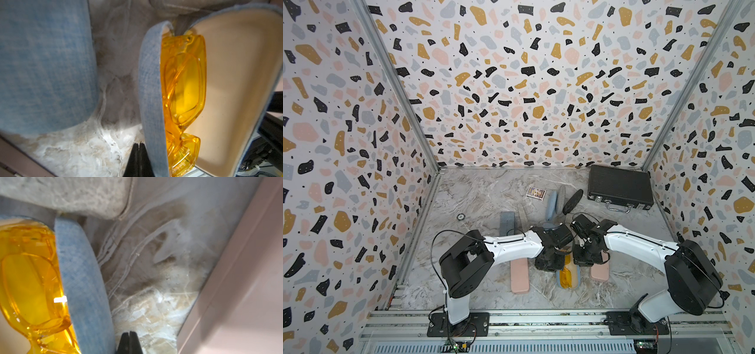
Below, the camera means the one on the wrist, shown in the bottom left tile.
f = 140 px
[request] Give me the range from the camera to pixel column 186, row 222. Roughly is fine. Write numbers in words.
[reply] Three inches.
[request] Where along the depth axis is pixel column 164, row 222, counting from the camera? Roughly is fine. Write numbers in words.
[reply] Three inches.
[request] Distance of pixel column 197, row 250 from the lens? Roughly is fine. Write numbers in words.
[reply] Four inches.
[request] Give me the range from the camera to pixel column 205, row 343. Roughly is fine. Write numbers in words.
[reply] Four inches.
